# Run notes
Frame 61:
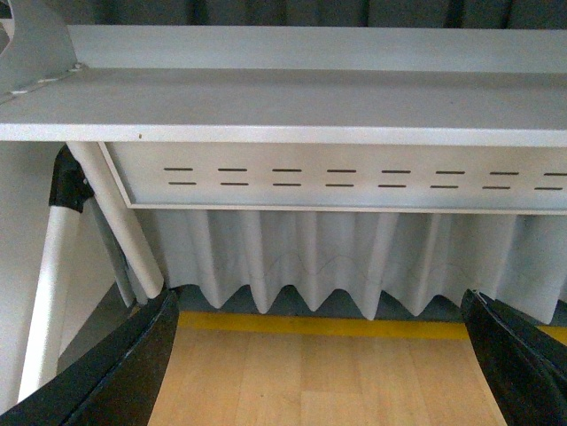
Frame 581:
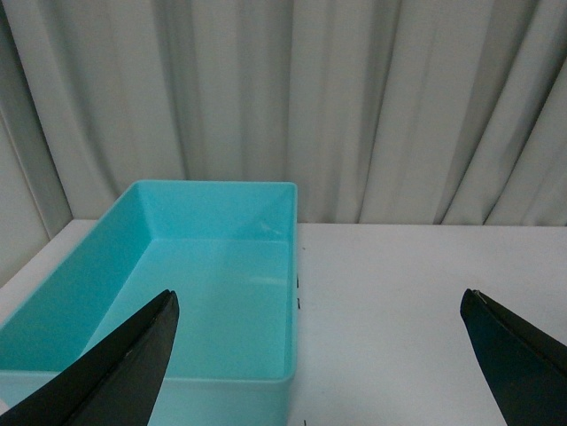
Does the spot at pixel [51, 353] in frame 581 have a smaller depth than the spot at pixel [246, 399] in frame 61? Yep
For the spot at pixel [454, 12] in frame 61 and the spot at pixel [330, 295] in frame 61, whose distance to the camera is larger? spot at pixel [330, 295] in frame 61
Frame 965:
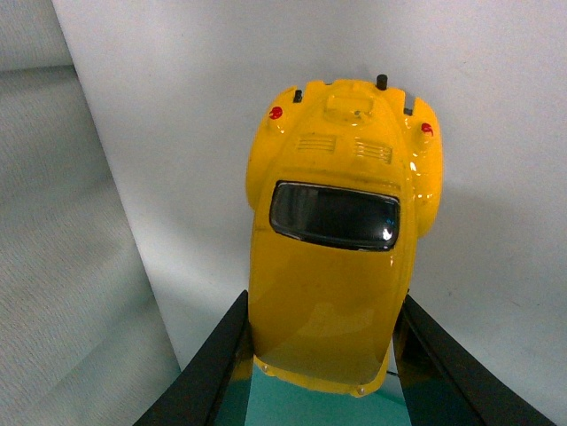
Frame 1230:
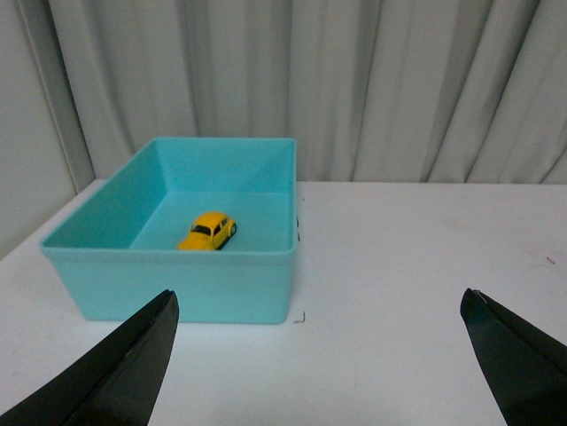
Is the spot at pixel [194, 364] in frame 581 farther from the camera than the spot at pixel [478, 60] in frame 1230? Nope
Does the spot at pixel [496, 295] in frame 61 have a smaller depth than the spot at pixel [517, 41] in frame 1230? Nope
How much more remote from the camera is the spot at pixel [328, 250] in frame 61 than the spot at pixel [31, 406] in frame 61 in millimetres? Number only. 693
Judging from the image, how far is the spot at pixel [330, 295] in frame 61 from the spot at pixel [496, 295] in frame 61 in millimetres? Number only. 347
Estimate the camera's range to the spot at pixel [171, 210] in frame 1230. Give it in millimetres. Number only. 590
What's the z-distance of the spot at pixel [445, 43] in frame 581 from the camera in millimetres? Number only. 449
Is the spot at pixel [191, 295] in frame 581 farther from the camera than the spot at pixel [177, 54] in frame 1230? Nope
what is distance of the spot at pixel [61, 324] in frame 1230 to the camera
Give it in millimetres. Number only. 401
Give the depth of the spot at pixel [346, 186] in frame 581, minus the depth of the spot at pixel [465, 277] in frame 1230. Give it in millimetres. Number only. 82
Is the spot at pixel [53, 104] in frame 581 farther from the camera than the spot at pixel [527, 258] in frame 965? Yep
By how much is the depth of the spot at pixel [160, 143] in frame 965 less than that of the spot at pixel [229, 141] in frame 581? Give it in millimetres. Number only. 404
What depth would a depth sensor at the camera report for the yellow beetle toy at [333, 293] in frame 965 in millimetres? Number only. 75
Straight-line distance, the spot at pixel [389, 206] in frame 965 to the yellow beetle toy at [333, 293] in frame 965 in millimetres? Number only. 21
